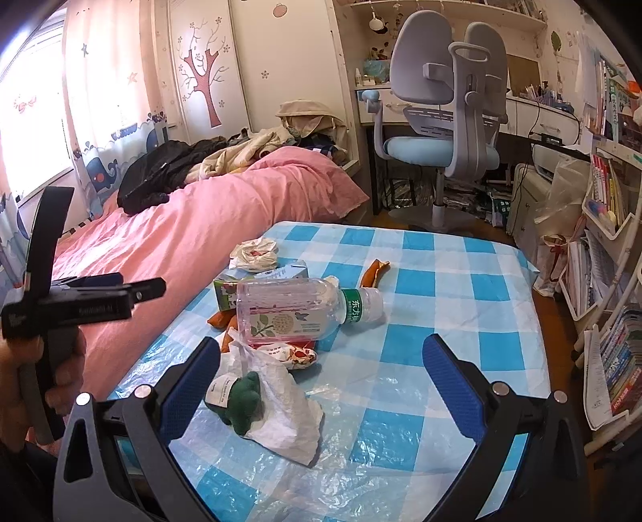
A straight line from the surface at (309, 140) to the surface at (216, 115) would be 80.3 cm long.
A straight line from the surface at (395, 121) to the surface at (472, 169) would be 70.5 cm long.
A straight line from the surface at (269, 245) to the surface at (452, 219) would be 83.1 cm long.
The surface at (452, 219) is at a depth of 93.4 cm.
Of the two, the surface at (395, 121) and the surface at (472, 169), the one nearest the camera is the surface at (472, 169).
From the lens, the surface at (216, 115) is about 131.3 cm away.
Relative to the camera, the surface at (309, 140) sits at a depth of 107.5 cm.
